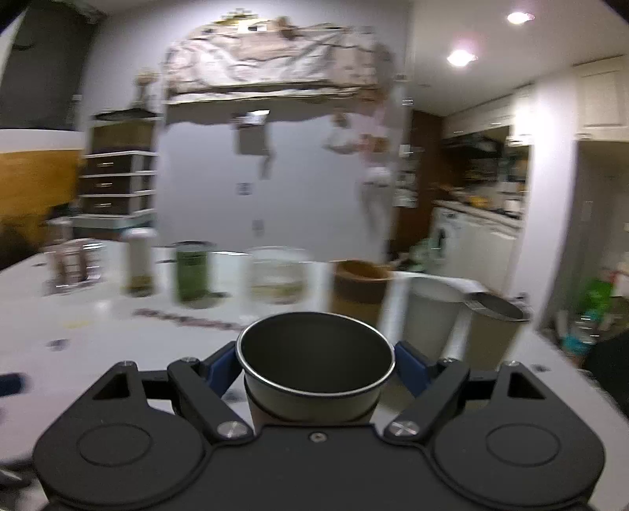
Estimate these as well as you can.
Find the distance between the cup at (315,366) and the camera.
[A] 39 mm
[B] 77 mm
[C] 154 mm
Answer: C
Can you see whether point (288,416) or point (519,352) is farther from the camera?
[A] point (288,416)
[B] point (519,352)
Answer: B
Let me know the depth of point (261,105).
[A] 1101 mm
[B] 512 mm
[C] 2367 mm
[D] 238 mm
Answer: A
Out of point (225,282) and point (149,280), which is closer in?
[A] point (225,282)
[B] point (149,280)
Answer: B
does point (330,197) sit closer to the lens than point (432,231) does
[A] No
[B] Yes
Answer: B
